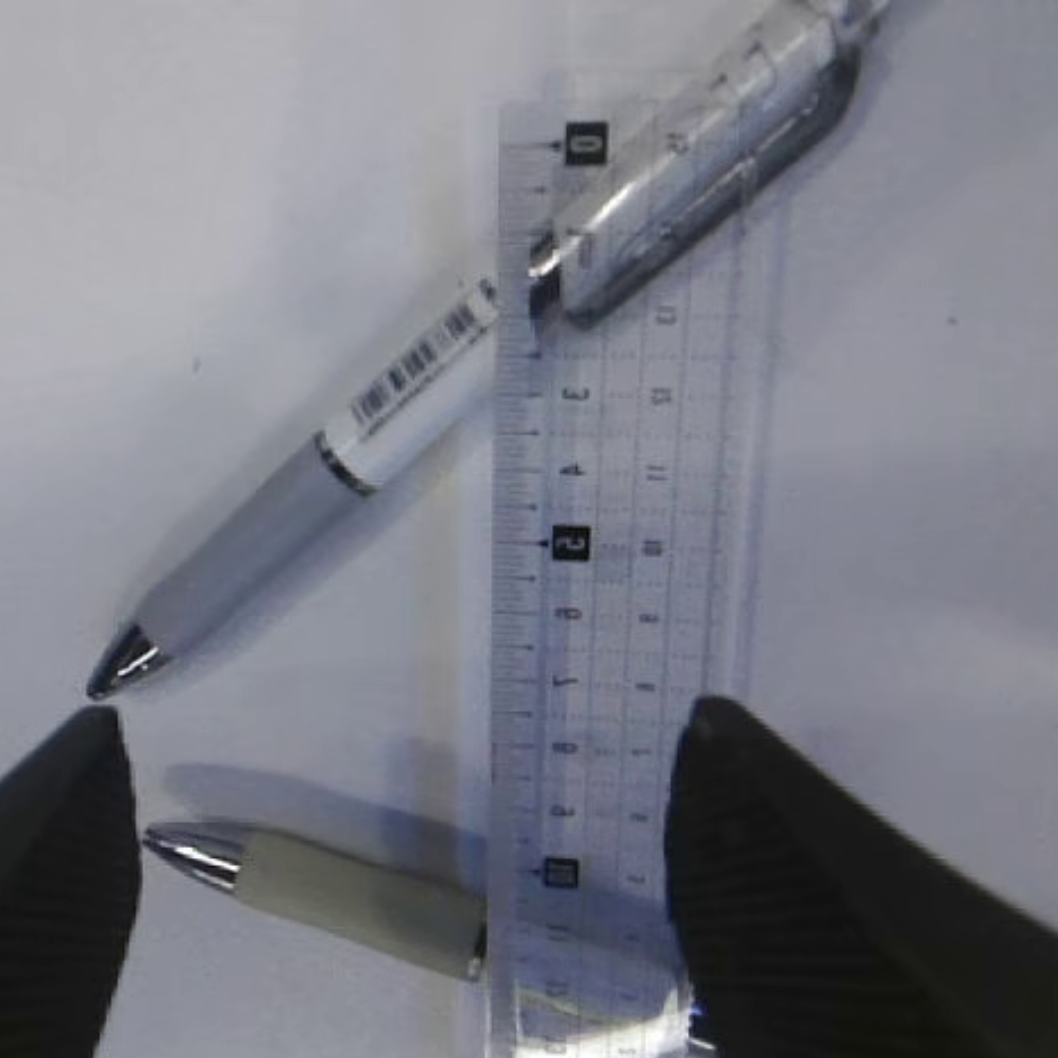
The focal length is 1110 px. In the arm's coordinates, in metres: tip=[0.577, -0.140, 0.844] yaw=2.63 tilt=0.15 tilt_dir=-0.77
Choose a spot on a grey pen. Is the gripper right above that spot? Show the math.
Grey pen: at (311, 490)
Going straight down, the gripper lands at: (433, 555)
Gap right in the image ~ -0.017 m
Gap up in the image ~ 0.014 m
Image right, in the arm's axes = (cos(yaw), sin(yaw)) = (cos(2.63), sin(2.63)) = (-0.872, 0.490)
Image up, in the arm's axes = (-sin(yaw), cos(yaw)) = (-0.490, -0.872)
Move = gap right * image right + gap up * image up = -0.017 * (-0.872, 0.490) + 0.014 * (-0.490, -0.872) = (0.008, -0.021) m
Target = tip + move = (0.577, -0.140) + (0.008, -0.021) = (0.585, -0.161) m
Distance to move = sqrt(0.008**2 + (-0.021)**2) = 0.022 m
Lined up (within 0.02 m)? 0.022 >= 0.02, so no
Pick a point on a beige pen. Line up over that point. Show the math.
Beige pen: at (356, 893)
Going straight down, the gripper lands at: (433, 555)
Gap right in the image ~ -0.010 m
Gap up in the image ~ -0.052 m
Image right, in the arm's axes = (cos(yaw), sin(yaw)) = (cos(2.63), sin(2.63)) = (-0.872, 0.490)
Image up, in the arm's axes = (-sin(yaw), cos(yaw)) = (-0.490, -0.872)
Move = gap right * image right + gap up * image up = -0.010 * (-0.872, 0.490) + (-0.052) * (-0.490, -0.872) = (0.034, 0.040) m
Target = tip + move = (0.577, -0.140) + (0.034, 0.040) = (0.611, -0.100) m
Distance to move = sqrt(0.034**2 + 0.040**2) = 0.052 m
Lined up already (within 0.02 m)? 0.052 >= 0.02, so no
